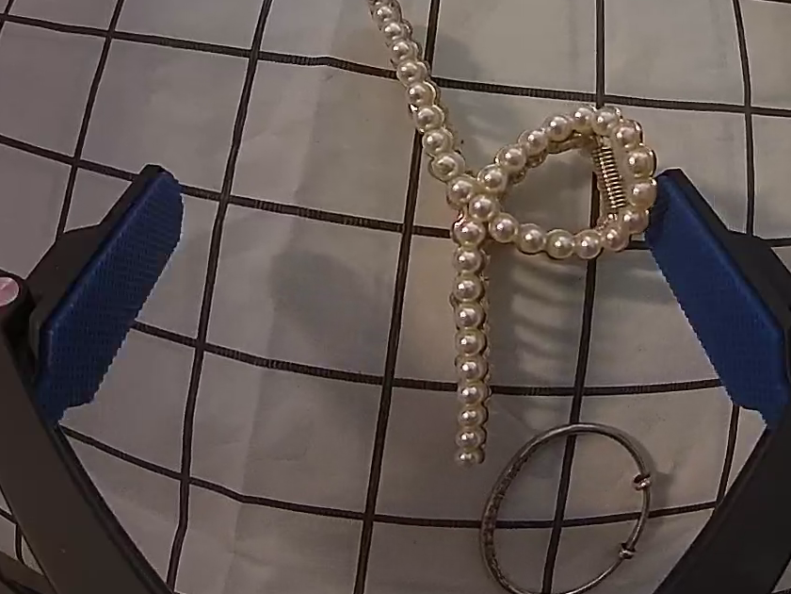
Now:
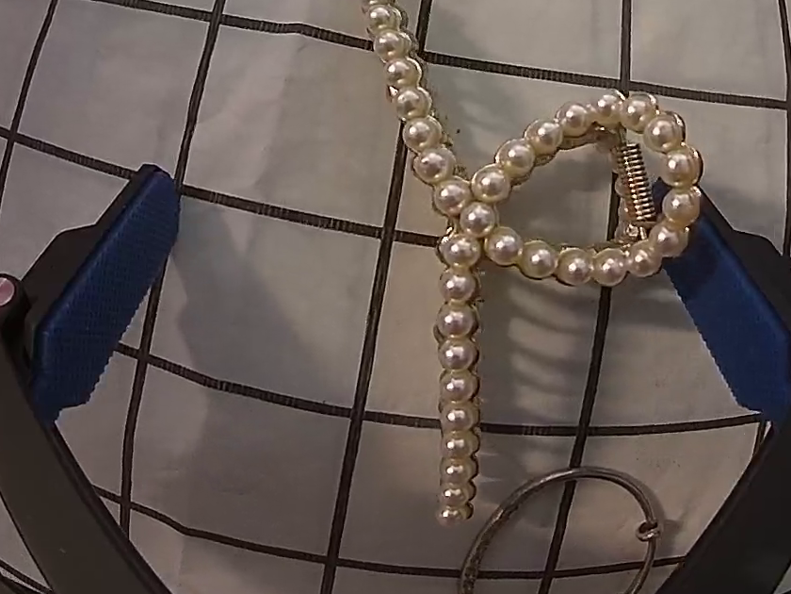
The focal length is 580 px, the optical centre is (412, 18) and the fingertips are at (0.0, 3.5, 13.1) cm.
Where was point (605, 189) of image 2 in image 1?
[587, 186]
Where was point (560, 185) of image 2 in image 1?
[552, 184]
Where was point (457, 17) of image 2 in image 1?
[460, 46]
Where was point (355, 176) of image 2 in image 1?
[378, 181]
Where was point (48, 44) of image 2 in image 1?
[104, 82]
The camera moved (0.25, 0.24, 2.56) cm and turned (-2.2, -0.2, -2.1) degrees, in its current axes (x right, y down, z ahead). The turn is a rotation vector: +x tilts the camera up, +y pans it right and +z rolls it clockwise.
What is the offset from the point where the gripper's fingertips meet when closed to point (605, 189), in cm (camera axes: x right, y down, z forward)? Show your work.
Match in image 1: (587, 186)
Lens distortion: too large to triangulate
Depth ≈ 11.5 cm
Right of the camera ≈ 4.1 cm
Down from the camera ≈ 3.6 cm
Offset = (right, down, depth) - fingertips = (4.1, 3.6, 11.5) - (0.0, 3.5, 13.1) = (4.1, 0.1, -1.6) cm
Between the fingers? maybe
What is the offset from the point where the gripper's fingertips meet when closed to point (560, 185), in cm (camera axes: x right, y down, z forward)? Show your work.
Match in image 1: (552, 184)
Lens distortion: small
Without the rotation = (552, 184) rotated by (2.2, 0.2, 2.1) degrees = (547, 165)
Shift in y = 165 - 185 = -20 px
Pixels from centre = 165 - 18 = 147 px
Depth = (focal length * move down - pixels from centre * move ahead) / shift = (580 * 0.24 - 147 * 2.56) / (-20) = (139.2 - 376.32) / (-20) = -237.12 / (-20) = 11.9 cm
Right of the camera ≈ 3.2 cm
Down from the camera ≈ 3.6 cm
Offset = (right, down, depth) - fingertips = (3.2, 3.6, 11.9) - (0.0, 3.5, 13.1) = (3.2, 0.1, -1.2) cm
Between the fingers? maybe
